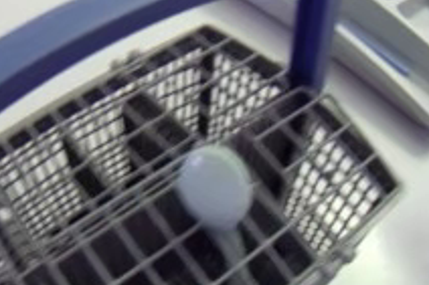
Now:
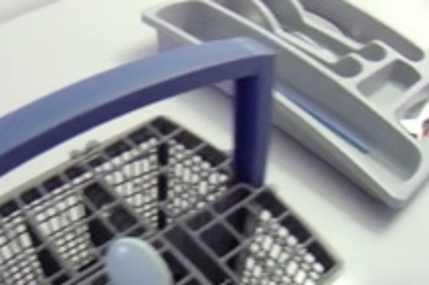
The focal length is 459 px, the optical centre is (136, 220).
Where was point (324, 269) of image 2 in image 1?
[384, 191]
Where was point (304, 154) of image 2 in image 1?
[345, 74]
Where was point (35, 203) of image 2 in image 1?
[74, 117]
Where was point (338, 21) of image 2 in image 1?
out of view
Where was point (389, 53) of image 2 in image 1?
out of view
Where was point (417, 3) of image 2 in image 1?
out of view
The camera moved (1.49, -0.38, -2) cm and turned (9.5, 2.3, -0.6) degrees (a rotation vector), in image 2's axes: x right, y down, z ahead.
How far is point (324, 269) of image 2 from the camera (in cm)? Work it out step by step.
Match in image 1: (384, 191)
Lens distortion: too large to triangulate
Depth by eye: about 21.9 cm
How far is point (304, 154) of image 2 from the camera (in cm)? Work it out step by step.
Match in image 1: (345, 74)
Lens distortion: too large to triangulate
Depth by eye: about 42.5 cm
